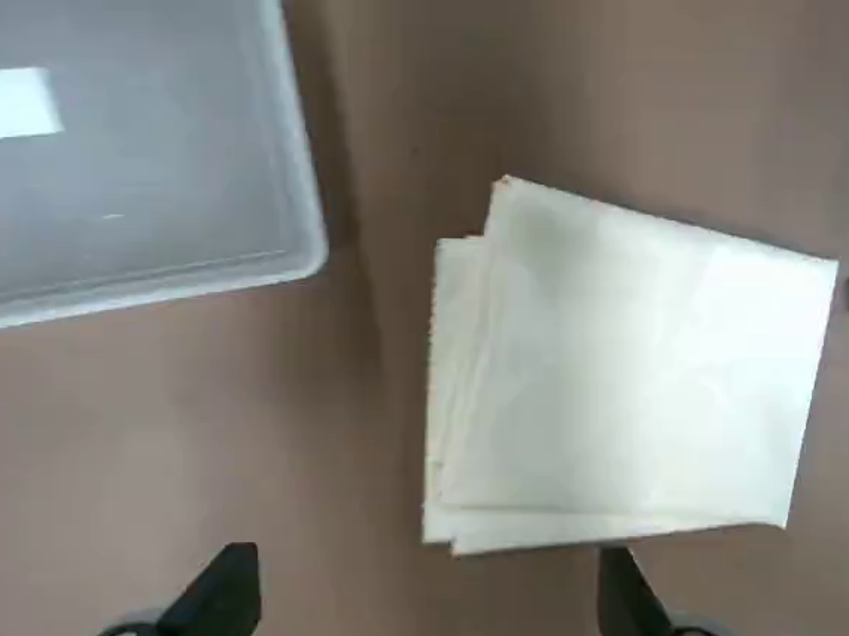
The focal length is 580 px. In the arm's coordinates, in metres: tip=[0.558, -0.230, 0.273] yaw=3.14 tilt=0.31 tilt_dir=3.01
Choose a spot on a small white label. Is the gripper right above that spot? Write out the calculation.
Small white label: at (18, 100)
Spot straight below the gripper: (342, 376)
Error right in the image ≈ -0.180 m
Error up in the image ≈ 0.176 m
Image right, in the arm's axes = (cos(yaw), sin(yaw)) = (cos(3.14), sin(3.14)) = (-1.000, 0.002)
Image up, in the arm's axes = (-sin(yaw), cos(yaw)) = (-0.002, -1.000)
Move = error right · image right + error up · image up = -0.180 · (-1.000, 0.002) + 0.176 · (-0.002, -1.000) = (0.180, -0.176) m
Target = tip + move = (0.558, -0.230) + (0.180, -0.176) = (0.738, -0.406) m
Length of the move = √(0.180² + (-0.176)²) = 0.252 m
Lined up (within 0.02 m)? 0.252 ≥ 0.02, so no
